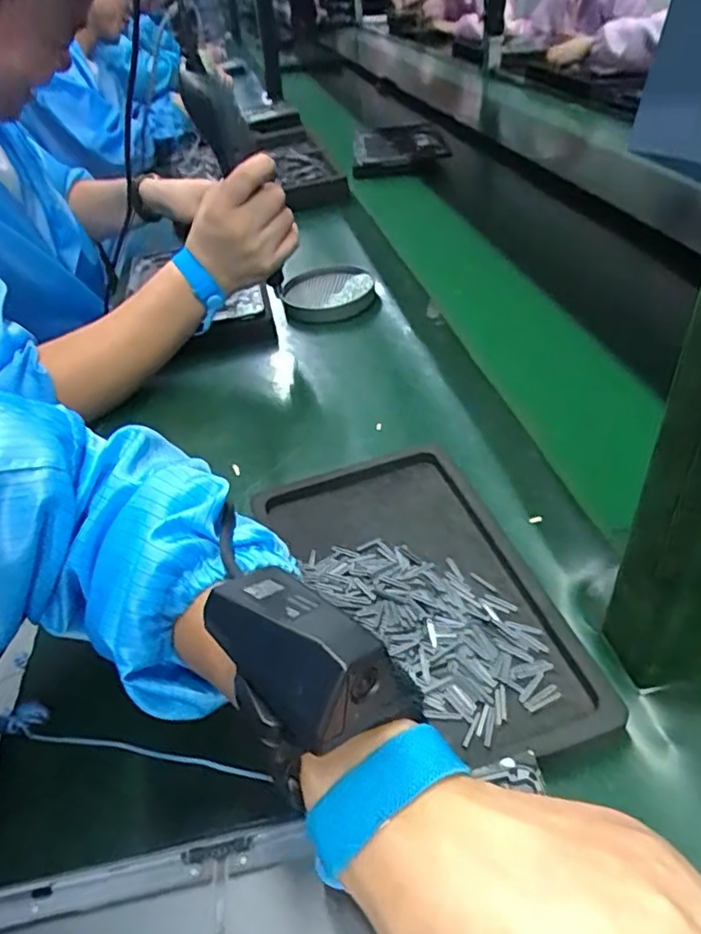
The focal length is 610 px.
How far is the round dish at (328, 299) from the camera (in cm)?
73.8
